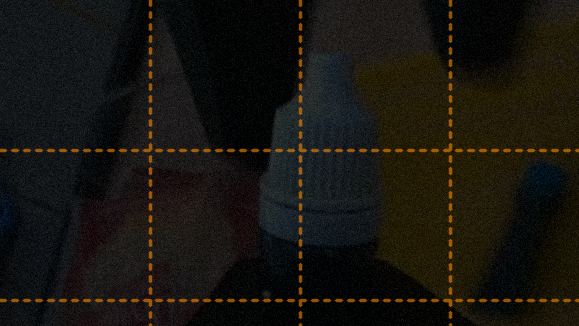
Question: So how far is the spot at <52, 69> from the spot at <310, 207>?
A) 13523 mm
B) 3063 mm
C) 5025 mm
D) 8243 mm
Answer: B

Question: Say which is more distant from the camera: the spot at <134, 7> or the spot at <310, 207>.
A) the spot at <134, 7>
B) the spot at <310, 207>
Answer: A

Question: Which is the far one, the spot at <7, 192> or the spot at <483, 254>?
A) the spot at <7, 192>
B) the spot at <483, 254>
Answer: A

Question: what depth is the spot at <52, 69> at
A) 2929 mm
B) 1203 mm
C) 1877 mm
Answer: A

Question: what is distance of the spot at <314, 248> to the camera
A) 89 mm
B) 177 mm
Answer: A

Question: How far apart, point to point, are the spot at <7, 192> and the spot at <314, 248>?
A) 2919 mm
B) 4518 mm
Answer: A

